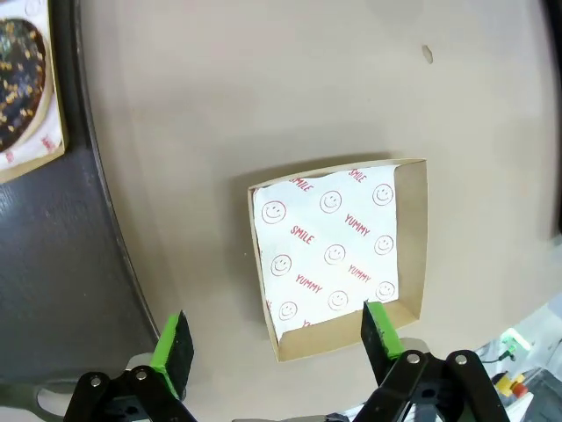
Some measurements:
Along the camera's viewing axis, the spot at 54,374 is 22.8 centimetres out.
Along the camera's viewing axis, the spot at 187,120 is 20.0 centimetres out.
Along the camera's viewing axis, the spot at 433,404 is 8.8 centimetres out.
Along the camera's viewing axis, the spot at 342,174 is 23.4 centimetres out.
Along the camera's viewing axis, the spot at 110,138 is 19.2 centimetres out.
